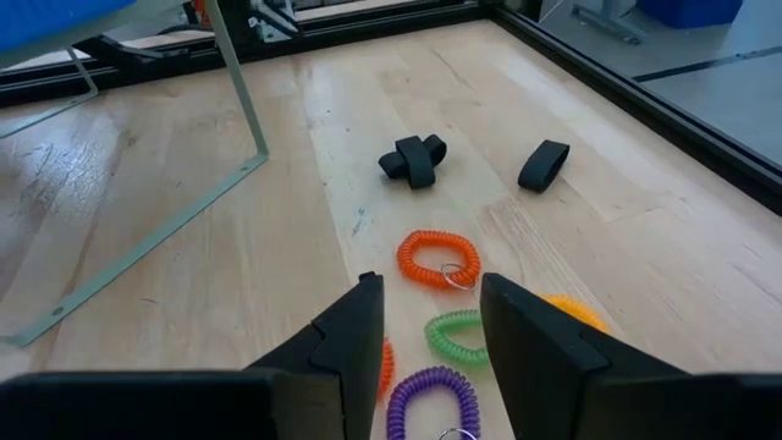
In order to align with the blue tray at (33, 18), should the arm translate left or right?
left
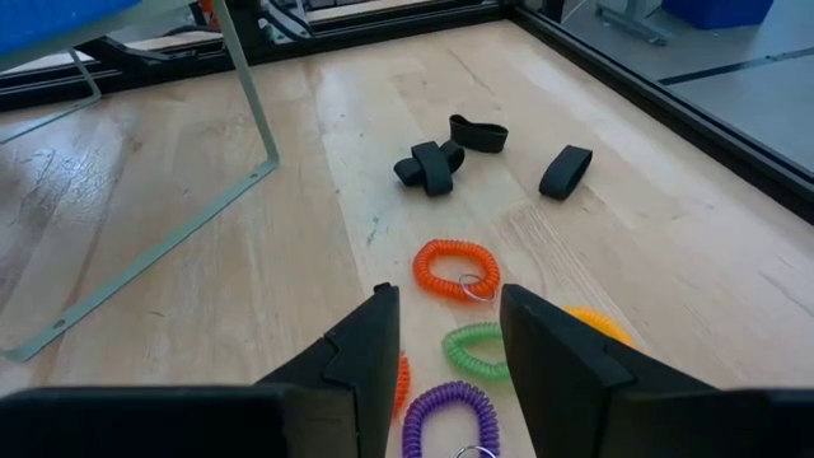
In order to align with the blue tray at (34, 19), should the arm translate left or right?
left
